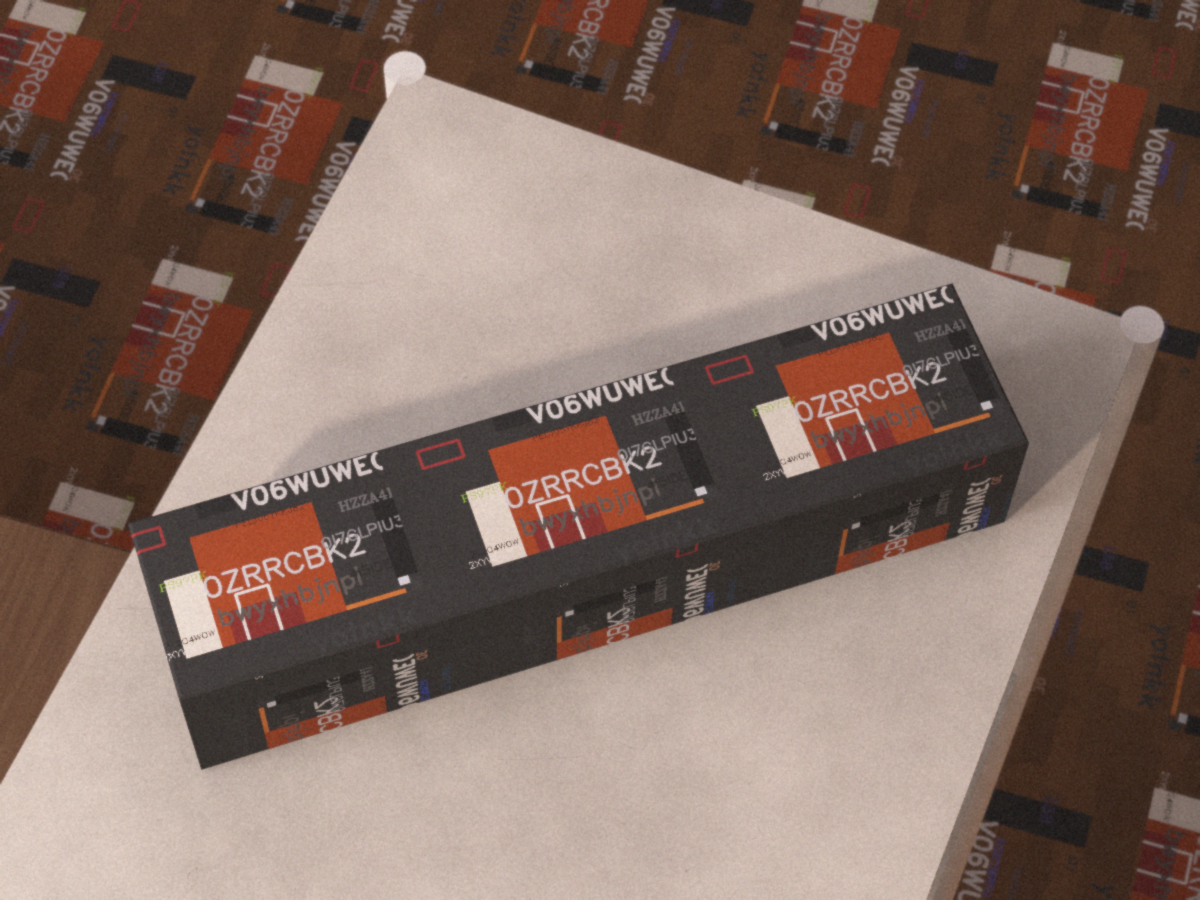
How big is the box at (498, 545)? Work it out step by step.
True size ~ 19.5 cm
Opposite edges: (164, 646), (1005, 394)
Apparent size = sqrt((1005 - 164)**2 + (646 - 394)**2) = 878 px
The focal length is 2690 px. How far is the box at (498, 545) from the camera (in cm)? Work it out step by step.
Distance = focal length * true size / apparent size = 2690 * 19.5 / 878 = 59.7 cm
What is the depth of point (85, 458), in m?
1.853
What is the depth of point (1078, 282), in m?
1.931
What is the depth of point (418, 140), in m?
0.686
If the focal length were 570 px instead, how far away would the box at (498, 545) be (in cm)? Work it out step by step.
Distance = focal length * true size / apparent size = 570 * 19.5 / 878 = 12.7 cm
